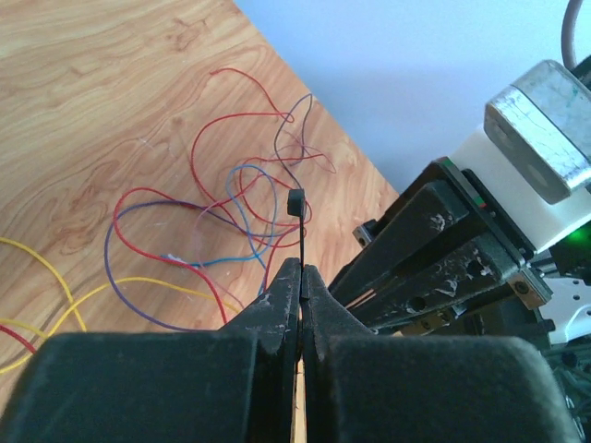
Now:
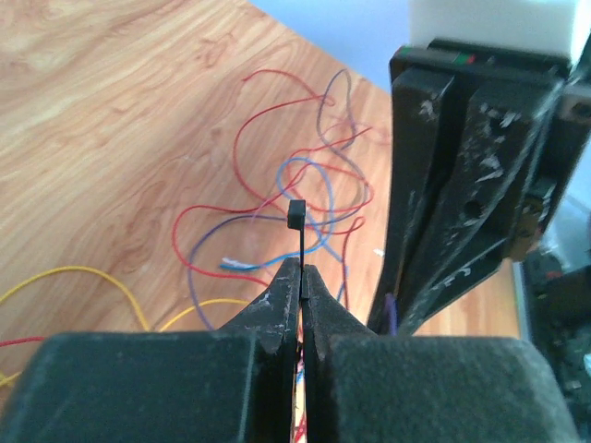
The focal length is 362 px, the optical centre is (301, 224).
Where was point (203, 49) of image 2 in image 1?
[176, 29]
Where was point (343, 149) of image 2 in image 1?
[291, 165]
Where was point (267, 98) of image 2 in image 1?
[230, 98]
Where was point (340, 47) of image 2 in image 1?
[301, 65]
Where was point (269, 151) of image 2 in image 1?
[225, 153]
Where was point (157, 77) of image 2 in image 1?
[124, 45]
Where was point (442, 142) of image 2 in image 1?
moved
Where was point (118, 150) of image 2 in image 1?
[72, 116]
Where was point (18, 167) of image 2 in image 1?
out of view
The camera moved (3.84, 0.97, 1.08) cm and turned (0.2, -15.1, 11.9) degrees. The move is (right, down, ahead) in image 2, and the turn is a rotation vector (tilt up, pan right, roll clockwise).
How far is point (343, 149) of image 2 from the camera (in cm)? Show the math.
Match in image 1: (291, 165)
Lens distortion: small
Corrected for the turn = (291, 165) rotated by (-0.2, 15.1, -11.9) degrees = (375, 158)
Shift in x = 375 − 343 = 32 px
Pixels from centre = 375 − 301 = 74 px
Depth = (focal length × move right − pixels from centre × move ahead) ÷ shift = (362 × 3.84 − 74 × 1.08) ÷ 32 = (1390.08 − 79.92) ÷ 32 = 1310.16 ÷ 32 = 40.9 cm
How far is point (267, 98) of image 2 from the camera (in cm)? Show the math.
Match in image 1: (230, 98)
Lens distortion: small
Corrected for the turn = (230, 98) rotated by (-0.2, 15.1, -11.9) degrees = (302, 110)
Shift in x = 302 − 267 = 35 px
Pixels from centre = 302 − 301 = 1 px
Depth = (focal length × move right − pixels from centre × move ahead) ÷ shift = (362 × 3.84 − 1 × 1.08) ÷ 35 = (1390.08 − 1.08) ÷ 35 = 1389 ÷ 35 = 39.7 cm
